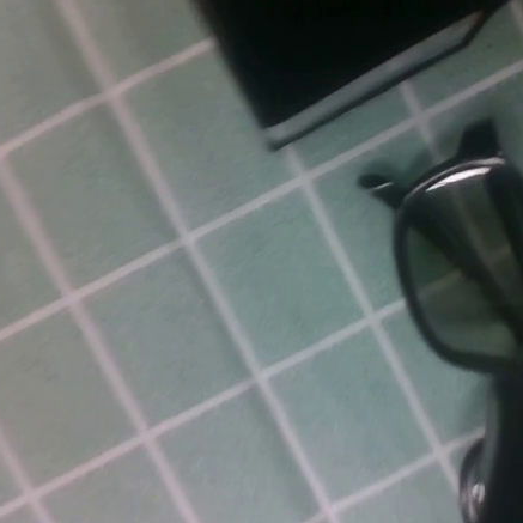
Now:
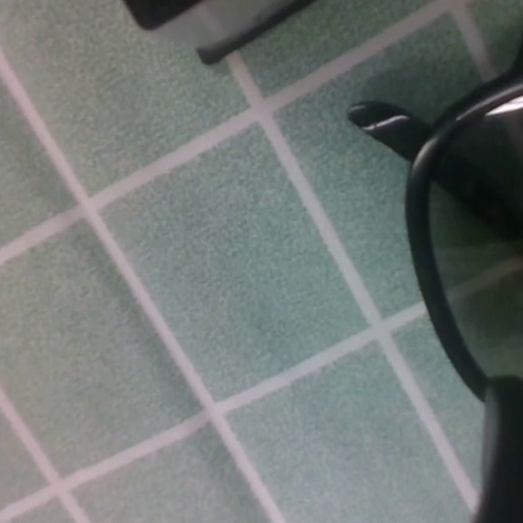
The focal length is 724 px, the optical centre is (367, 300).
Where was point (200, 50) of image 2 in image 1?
[269, 143]
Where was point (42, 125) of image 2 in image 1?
[160, 186]
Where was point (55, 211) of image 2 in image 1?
[165, 241]
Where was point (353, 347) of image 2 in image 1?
[355, 331]
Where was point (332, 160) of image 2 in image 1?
[344, 211]
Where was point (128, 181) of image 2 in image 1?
[214, 222]
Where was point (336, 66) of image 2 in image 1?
[349, 155]
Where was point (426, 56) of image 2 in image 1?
[402, 151]
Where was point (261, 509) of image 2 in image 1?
[290, 446]
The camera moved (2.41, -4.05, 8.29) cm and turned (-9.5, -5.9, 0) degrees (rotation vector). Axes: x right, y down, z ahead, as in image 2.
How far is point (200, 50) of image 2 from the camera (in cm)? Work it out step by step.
In image 1: (269, 143)
Lens distortion: small
Without the rotation = (269, 143) rotated by (9.5, 5.9, 0) degrees = (341, 13)
Parallax in x = 341 - 200 = 141 px
Pixels from centre = 341 - 367 = -26 px
Depth = (focal length * move right - pixels from centre * move ahead) / parallax = (724 * 2.41 - (-26) * 8.29) / 141 = (1744.84 - (-215.54)) / 141 = 1960.38 / 141 = 13.9 cm
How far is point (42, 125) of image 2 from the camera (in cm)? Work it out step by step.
In image 1: (160, 186)
Lens distortion: small
Without the rotation = (160, 186) rotated by (9.5, 5.9, 0) degrees = (232, 63)
Parallax in x = 232 - 42 = 190 px
Pixels from centre = 232 - 367 = -135 px
Depth = (focal length * move right - pixels from centre * move ahead) / parallax = (724 * 2.41 - (-135) * 8.29) / 190 = (1744.84 - (-1119.15)) / 190 = 2863.99 / 190 = 15.1 cm
